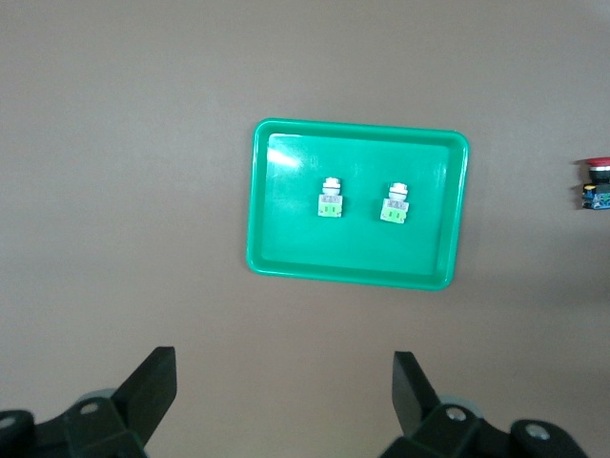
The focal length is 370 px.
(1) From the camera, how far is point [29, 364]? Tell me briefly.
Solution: Point [29, 364] lies at roughly 69.2 centimetres from the camera.
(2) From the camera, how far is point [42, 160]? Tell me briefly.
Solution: Point [42, 160] lies at roughly 63.7 centimetres from the camera.
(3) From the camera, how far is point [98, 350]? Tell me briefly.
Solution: Point [98, 350] lies at roughly 67.9 centimetres from the camera.
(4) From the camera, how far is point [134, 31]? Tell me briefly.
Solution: Point [134, 31] lies at roughly 59.8 centimetres from the camera.
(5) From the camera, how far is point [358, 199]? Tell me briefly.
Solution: Point [358, 199] lies at roughly 61.1 centimetres from the camera.
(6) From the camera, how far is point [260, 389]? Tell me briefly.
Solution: Point [260, 389] lies at roughly 66.8 centimetres from the camera.
